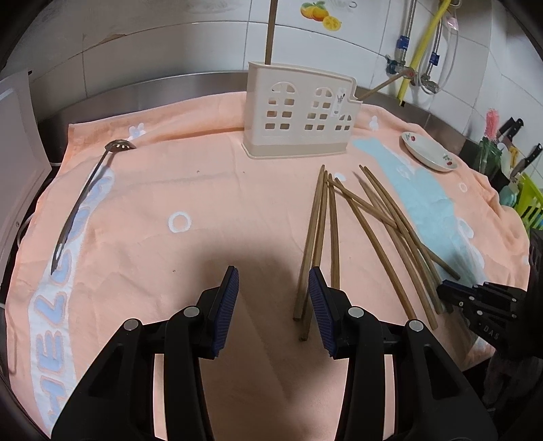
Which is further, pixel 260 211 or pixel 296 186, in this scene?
pixel 296 186

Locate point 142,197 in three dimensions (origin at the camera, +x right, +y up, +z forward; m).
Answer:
(-0.155, 0.026, 0.210)

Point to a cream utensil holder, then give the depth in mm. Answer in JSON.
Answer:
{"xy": [299, 115], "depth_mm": 272}

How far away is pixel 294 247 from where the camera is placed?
0.662 feet

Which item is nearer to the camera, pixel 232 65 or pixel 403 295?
pixel 403 295

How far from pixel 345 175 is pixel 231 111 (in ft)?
0.748

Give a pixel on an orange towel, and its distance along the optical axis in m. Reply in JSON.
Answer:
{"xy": [203, 189], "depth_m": 0.240}

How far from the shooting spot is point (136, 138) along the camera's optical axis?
0.300 metres

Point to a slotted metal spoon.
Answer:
(78, 203)

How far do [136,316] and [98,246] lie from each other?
93 mm

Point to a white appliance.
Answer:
[16, 141]

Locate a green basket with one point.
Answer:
(532, 200)

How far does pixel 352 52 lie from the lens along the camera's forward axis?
34.1 centimetres

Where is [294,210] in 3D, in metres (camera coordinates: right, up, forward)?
(0.024, 0.010, 0.238)

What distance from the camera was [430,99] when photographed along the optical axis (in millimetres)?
486

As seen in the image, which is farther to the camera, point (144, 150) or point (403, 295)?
point (144, 150)

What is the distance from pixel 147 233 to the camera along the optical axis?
7.31 inches

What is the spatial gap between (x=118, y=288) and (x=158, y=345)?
0.393 ft

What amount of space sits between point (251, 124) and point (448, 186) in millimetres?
456

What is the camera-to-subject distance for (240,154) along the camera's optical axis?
1.005ft

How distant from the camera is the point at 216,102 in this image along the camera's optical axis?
322mm

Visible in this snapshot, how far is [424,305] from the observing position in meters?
0.165
